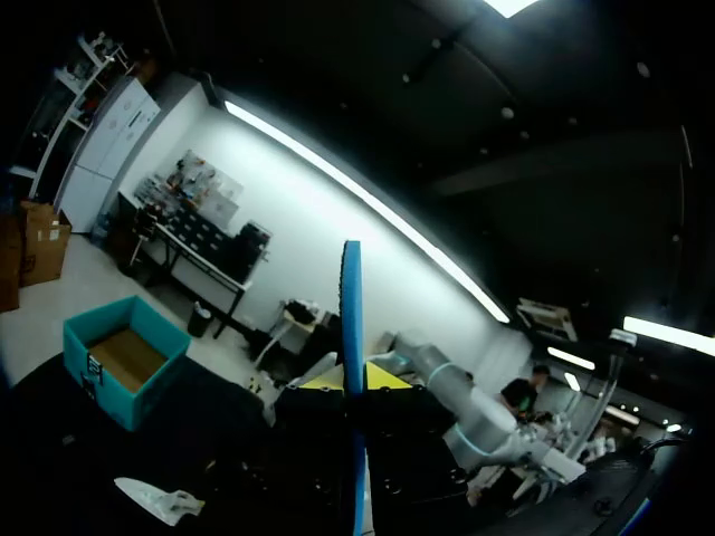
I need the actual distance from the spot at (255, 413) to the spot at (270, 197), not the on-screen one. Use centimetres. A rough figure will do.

277 cm

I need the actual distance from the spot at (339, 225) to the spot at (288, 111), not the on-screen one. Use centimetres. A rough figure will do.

177 cm

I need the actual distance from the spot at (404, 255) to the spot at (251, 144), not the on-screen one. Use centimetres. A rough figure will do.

284 cm

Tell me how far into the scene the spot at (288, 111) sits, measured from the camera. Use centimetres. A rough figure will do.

247 cm

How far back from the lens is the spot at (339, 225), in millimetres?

3206 mm

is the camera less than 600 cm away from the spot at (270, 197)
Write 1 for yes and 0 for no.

1

